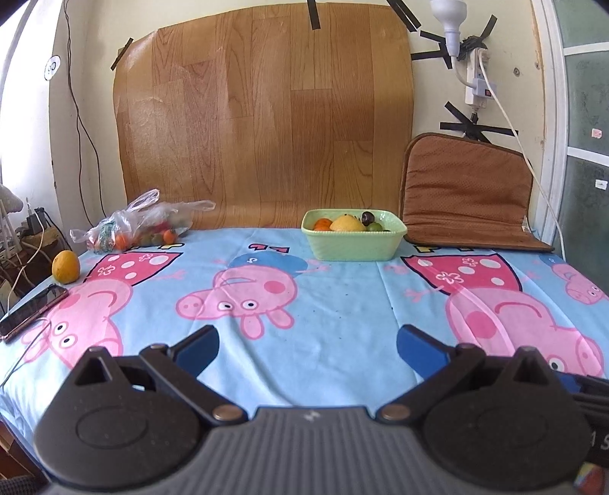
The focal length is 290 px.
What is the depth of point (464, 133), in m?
0.545
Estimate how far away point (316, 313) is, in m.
0.324
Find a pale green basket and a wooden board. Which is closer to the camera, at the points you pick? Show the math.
Pale green basket: pixel (330, 246), depth: about 43.1 cm
Wooden board: pixel (254, 112), depth: about 55.8 cm
Depths: 43.1 < 55.8
Closer: pale green basket
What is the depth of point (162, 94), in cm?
53.7
